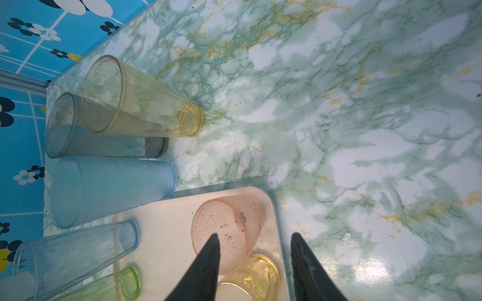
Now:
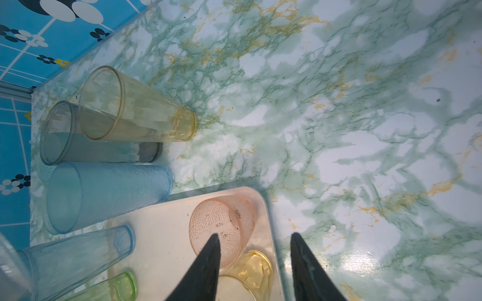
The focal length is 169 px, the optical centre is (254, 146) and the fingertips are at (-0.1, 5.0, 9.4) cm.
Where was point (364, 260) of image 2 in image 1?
[383, 274]
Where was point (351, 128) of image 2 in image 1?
[371, 126]
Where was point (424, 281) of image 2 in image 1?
out of view
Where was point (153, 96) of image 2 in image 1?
[159, 90]
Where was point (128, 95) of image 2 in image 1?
[134, 88]
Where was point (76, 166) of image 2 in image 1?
[77, 160]
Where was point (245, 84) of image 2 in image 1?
[254, 77]
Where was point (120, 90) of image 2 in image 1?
[121, 81]
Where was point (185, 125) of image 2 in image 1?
[191, 120]
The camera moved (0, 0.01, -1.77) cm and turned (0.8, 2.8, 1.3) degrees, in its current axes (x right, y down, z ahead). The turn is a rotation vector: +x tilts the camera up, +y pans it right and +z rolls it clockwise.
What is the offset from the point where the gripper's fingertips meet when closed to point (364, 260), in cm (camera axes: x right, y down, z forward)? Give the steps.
Match in image 1: (383, 274)
Lens distortion: small
Without the rotation = (383, 274) rotated by (-0.8, -2.8, -1.3) degrees = (374, 270)
Shift in x = 374 - 364 = 10 px
Pixels from centre = 374 - 254 = 120 px
Depth = (focal length * move right - pixels from centre * move ahead) / shift = (169 * 0 - 120 * (-1.77)) / 10 = (0 - (-212.4)) / 10 = 212.4 / 10 = 21.2 cm
Right of the camera ≈ 13.7 cm
Down from the camera ≈ 13.5 cm
Offset = (right, down, depth) - fingertips = (13.7, 13.5, 21.2) - (-0.1, 5.0, 9.4) = (13.8, 8.5, 11.8) cm
Would the fingertips close on that exact spot? no
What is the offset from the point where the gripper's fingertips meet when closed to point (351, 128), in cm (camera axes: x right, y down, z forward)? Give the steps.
Match in image 1: (371, 126)
Lens distortion: small
Without the rotation = (371, 126) rotated by (-0.8, -2.8, -1.3) degrees = (359, 127)
Shift in x = 359 - 351 = 8 px, too small to triangulate
Depth by eye ≈ 22.6 cm
Right of the camera ≈ 12.9 cm
Down from the camera ≈ -2.2 cm
Offset = (right, down, depth) - fingertips = (12.9, -2.2, 22.6) - (-0.1, 5.0, 9.4) = (13.0, -7.2, 13.2) cm
Would the fingertips close on that exact spot? no
